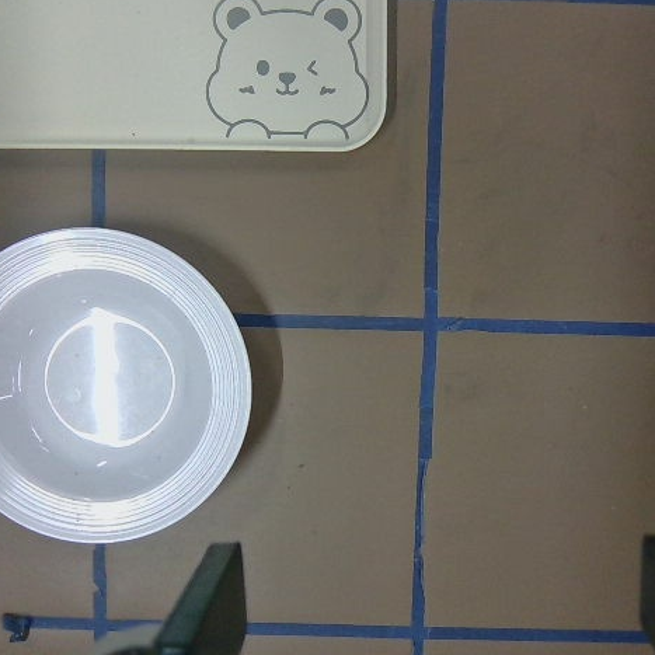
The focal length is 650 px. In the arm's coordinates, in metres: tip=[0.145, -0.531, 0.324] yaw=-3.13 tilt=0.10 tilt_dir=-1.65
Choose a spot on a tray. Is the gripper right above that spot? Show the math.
Tray: at (107, 66)
Spot straight below the gripper: (404, 388)
Offset right in the image ≈ -0.208 m
Offset up in the image ≈ 0.239 m
Image right, in the arm's axes = (cos(yaw), sin(yaw)) = (cos(-3.13), sin(-3.13)) = (-1.000, -0.012)
Image up, in the arm's axes = (-sin(yaw), cos(yaw)) = (0.012, -1.000)
Move = offset right × image right + offset up × image up = -0.208 × (-1.000, -0.012) + 0.239 × (0.012, -1.000) = (0.211, -0.237) m
Target = tip + move = (0.145, -0.531) + (0.211, -0.237) = (0.356, -0.768) m
Length of the move = √(0.211² + (-0.237)²) = 0.317 m
Lined up (within 0.02 m)? 0.317 ≥ 0.02, so no
